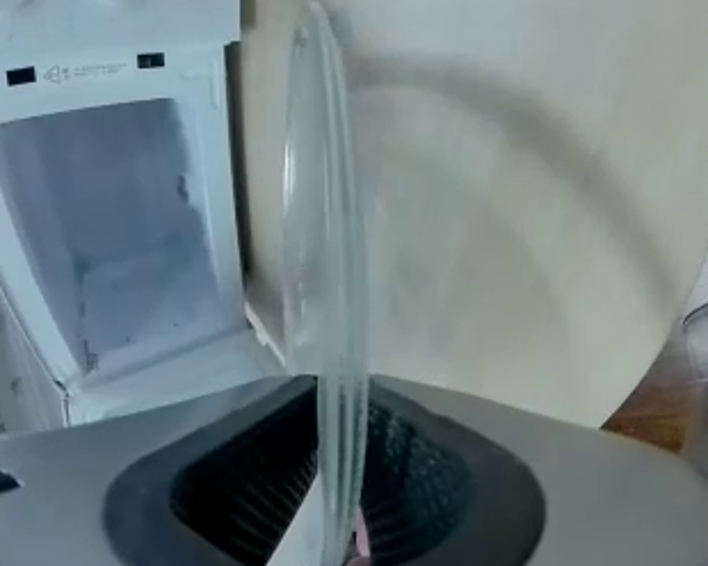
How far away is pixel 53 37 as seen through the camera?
0.143m

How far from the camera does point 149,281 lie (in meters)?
0.499

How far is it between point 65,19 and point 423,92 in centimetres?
24.1

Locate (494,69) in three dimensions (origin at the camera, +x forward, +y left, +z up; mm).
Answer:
(118, -59, 84)

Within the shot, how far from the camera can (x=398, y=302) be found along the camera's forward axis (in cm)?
22.1

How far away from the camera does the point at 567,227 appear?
0.407 ft

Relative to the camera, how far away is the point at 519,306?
155 millimetres

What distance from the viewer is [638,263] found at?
0.353ft

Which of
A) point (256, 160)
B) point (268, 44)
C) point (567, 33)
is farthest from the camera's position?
point (256, 160)

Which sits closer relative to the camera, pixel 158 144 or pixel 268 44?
pixel 268 44

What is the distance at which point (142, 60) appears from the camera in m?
0.210

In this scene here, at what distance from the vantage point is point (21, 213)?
23.0 centimetres

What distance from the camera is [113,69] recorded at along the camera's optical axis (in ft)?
0.653

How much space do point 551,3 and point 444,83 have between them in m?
0.058

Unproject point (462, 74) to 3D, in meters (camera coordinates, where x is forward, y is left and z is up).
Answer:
(0.129, -0.049, 0.089)

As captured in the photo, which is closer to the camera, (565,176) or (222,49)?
(565,176)

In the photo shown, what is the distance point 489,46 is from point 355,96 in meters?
0.090

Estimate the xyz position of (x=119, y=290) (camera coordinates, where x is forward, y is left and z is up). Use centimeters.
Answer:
(47.3, 36.0, -2.6)

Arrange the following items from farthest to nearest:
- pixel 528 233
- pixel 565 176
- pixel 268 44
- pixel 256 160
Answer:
pixel 256 160 > pixel 268 44 > pixel 528 233 > pixel 565 176

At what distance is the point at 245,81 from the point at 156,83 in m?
0.084

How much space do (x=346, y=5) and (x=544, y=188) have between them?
0.492 feet

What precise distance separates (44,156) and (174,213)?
0.211m
